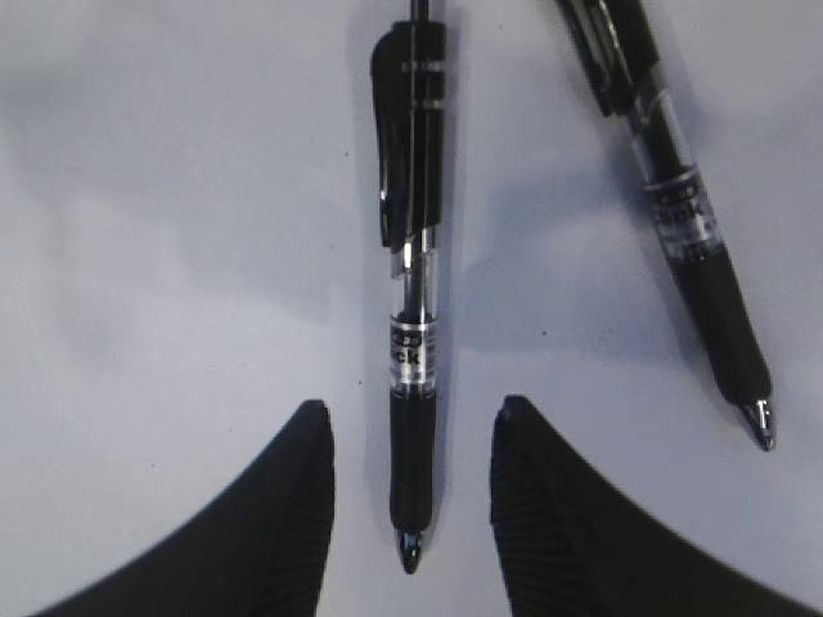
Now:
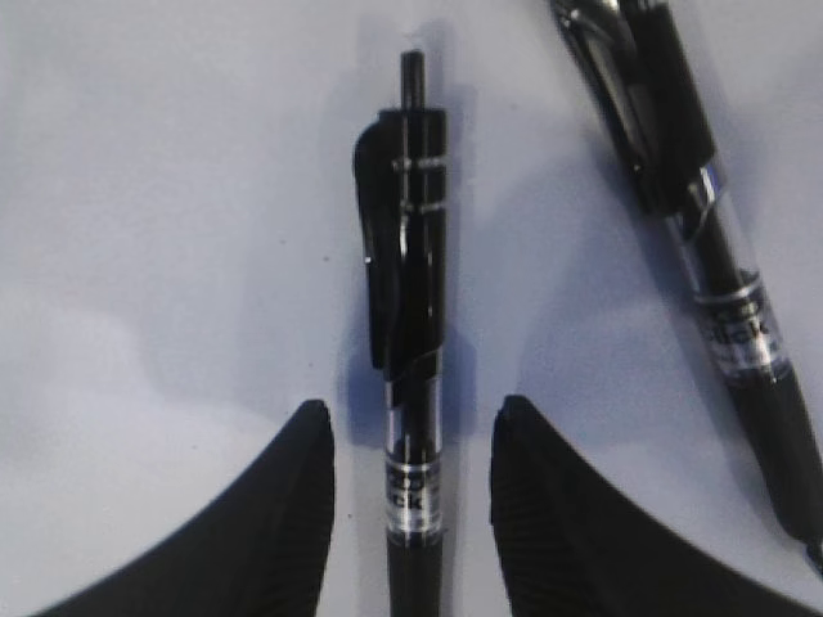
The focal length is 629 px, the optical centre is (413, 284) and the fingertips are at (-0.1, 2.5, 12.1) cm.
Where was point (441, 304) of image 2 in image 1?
[440, 190]
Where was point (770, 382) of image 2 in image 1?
[707, 256]
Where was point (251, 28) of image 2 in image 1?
out of view
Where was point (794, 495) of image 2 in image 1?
[729, 360]
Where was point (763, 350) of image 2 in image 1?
[699, 228]
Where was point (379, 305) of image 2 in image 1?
[388, 192]
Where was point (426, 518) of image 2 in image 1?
[422, 373]
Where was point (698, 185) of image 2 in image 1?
[645, 86]
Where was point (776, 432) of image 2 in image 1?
[712, 301]
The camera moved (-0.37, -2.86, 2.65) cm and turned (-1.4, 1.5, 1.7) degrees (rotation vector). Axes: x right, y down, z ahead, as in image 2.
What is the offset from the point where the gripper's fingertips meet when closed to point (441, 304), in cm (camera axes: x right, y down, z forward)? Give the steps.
Same point in image 1: (440, 190)
Lens distortion: small
Corrected for the turn = (440, 190) rotated by (1.4, -1.5, -1.7) degrees = (421, 174)
Disparity in y = 174 − 304 = -130 px
Pixels from centre = 174 − 284 = -110 px
Depth = (focal length × move down − pixels from centre × move ahead) / disparity = (629 × (-2.86) − (-110) × 2.65) / (-130) = (-1798.94 − (-291.5)) / (-130) = -1507.44 / (-130) = 11.6 cm
Right of the camera = (x − centre x) × depth / focal length = (441 − 413) × 11.6 / 629 = 0.5 cm
Down from the camera = (y − centre y) × depth / focal length = (304 − 284) × 11.6 / 629 = 0.4 cm
From the fingertips = (right, down, depth) − fingertips = (0.5, 0.4, 11.6) − (-0.1, 2.5, 12.1) = (0.6, -2.1, -0.5) cm
Is that point where the fingertips would close? no
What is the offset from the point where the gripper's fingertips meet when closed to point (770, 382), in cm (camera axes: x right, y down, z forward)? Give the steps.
Same point in image 1: (707, 256)
Lens distortion: small
Corrected for the turn = (707, 256) rotated by (1.4, -1.5, -1.7) degrees = (686, 233)
Disparity in y = 233 − 382 = -149 px
Pixels from centre = 233 − 284 = -51 px
Depth = (focal length × move down − pixels from centre × move ahead) / disparity = (629 × (-2.86) − (-51) × 2.65) / (-149) = (-1798.94 − (-135.15)) / (-149) = -1663.79 / (-149) = 11.2 cm
Right of the camera = (x − centre x) × depth / focal length = (770 − 413) × 11.2 / 629 = 6.4 cm
Down from the camera = (y − centre y) × depth / focal length = (382 − 284) × 11.2 / 629 = 1.7 cm
From the fingertips = (right, down, depth) − fingertips = (6.4, 1.7, 11.2) − (-0.1, 2.5, 12.1) = (6.5, -0.8, -0.9) cm
Is that point where the fingertips would close? no
